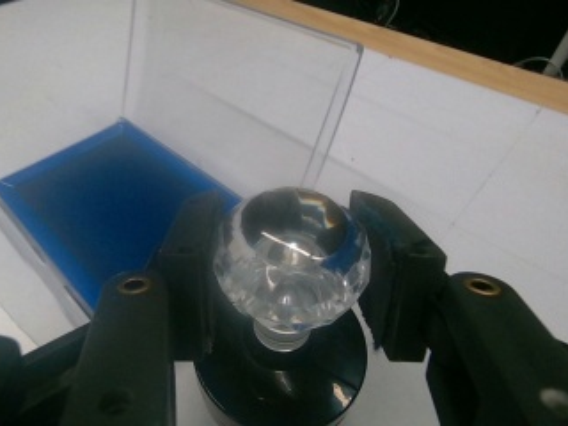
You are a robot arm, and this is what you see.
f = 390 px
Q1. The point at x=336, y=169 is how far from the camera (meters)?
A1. 0.233m.

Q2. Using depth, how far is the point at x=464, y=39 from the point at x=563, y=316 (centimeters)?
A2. 169.9cm.

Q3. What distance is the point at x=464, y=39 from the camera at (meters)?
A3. 1.585m.

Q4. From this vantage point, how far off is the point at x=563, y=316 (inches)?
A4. 6.8in.

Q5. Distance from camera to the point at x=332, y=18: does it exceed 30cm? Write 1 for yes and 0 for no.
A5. 1

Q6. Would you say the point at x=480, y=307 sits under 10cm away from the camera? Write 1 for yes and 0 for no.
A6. 1

